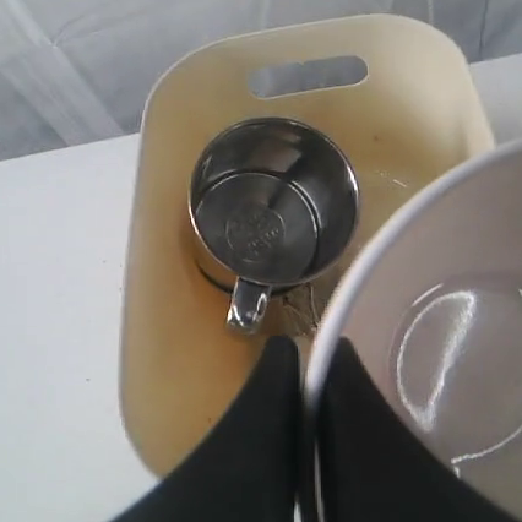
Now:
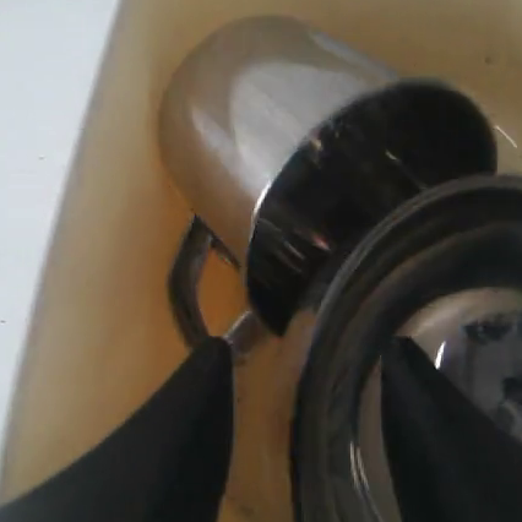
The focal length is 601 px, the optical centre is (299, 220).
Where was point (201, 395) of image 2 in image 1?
on the gripper
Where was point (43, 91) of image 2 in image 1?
[99, 214]
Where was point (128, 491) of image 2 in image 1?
on the gripper
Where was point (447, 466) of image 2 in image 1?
on the gripper
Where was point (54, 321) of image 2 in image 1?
[138, 332]
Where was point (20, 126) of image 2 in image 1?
[84, 241]
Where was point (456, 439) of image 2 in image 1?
on the gripper
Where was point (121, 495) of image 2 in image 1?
on the gripper
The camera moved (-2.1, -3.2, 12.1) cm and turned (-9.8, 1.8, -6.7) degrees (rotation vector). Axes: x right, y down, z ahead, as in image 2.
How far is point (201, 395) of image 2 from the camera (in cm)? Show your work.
Match in image 1: it moves with the camera, so can't triangulate
Depth by eye ≈ 10.4 cm
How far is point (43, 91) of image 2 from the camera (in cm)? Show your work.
Match in image 1: (99, 214)
Lens distortion: small
Without the rotation = (99, 214) rotated by (9.8, -1.8, 6.7) degrees = (82, 84)
Shift in x = 82 - 43 = 39 px
Pixels from centre = 82 - 299 = -217 px
Depth = (focal length × move right - pixels from centre × move ahead) / shift = (601 × (-2.1) - (-217) × 12.1) / 39 = (-1262.1 - (-2625.7)) / 39 = 1363.6 / 39 = 35.0 cm
